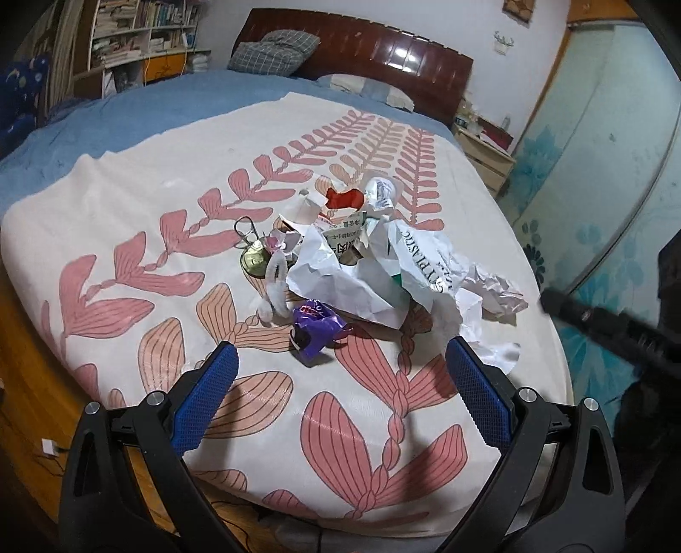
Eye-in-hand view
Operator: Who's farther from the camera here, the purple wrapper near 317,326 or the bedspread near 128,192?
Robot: bedspread
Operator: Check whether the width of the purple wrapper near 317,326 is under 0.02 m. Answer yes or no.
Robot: No
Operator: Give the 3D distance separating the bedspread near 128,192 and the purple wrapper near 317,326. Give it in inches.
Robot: 12.6
